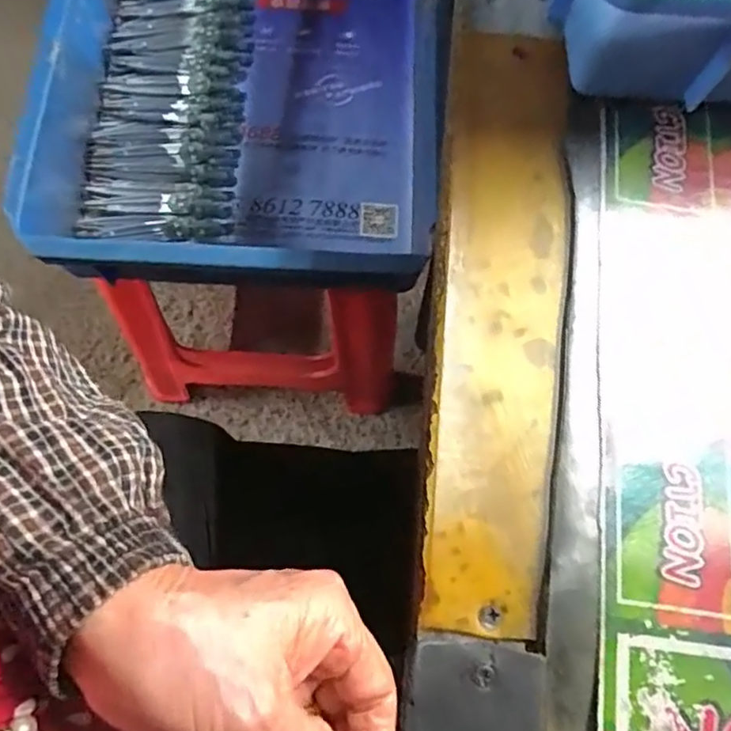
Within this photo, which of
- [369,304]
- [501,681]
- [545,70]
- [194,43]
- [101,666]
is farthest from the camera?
[369,304]

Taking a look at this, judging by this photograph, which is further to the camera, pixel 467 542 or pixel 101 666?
pixel 467 542

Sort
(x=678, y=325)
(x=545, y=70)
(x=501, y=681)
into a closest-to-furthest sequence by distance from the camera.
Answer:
(x=501, y=681) → (x=678, y=325) → (x=545, y=70)

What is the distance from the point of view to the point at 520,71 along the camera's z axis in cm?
30.5

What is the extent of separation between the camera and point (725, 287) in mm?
284

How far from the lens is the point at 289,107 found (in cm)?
49.2

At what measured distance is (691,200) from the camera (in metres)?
0.297

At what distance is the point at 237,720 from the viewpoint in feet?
0.605

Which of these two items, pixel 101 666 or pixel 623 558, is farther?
pixel 623 558

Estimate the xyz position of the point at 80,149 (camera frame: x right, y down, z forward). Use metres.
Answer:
(-0.221, -0.167, 0.457)

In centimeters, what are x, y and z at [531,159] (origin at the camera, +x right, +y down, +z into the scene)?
(7.9, -10.0, 29.4)

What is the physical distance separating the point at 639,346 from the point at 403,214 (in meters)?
0.244

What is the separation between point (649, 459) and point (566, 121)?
6.45 inches

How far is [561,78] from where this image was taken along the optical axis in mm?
302

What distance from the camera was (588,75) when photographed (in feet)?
0.937

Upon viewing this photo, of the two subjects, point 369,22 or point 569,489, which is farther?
point 369,22

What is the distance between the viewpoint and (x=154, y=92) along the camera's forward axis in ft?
1.508

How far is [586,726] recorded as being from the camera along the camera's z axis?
22.7cm

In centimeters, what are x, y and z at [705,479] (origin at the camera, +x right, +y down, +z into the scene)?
(13.9, 4.6, 25.7)

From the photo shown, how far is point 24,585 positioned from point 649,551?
0.227 meters

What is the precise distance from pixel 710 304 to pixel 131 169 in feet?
1.284

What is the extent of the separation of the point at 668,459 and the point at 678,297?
7.5 centimetres

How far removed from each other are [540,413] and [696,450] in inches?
2.58
